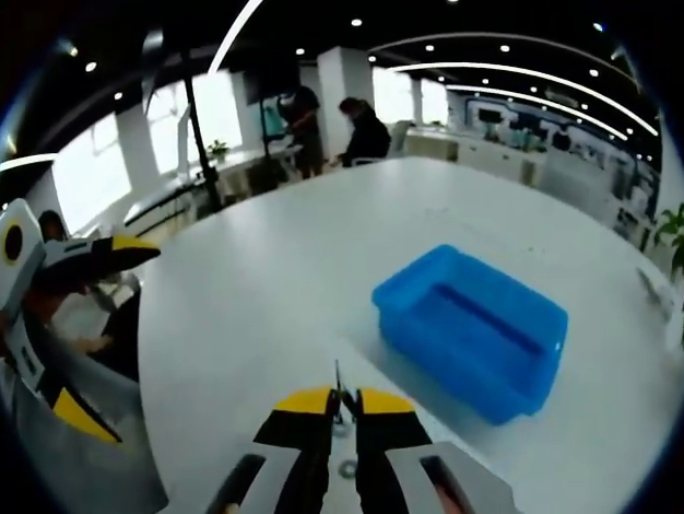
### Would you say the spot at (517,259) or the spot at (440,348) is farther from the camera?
spot at (517,259)

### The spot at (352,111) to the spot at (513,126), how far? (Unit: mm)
4321

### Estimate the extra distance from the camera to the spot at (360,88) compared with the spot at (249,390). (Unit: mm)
2866

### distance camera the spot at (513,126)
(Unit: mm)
3363

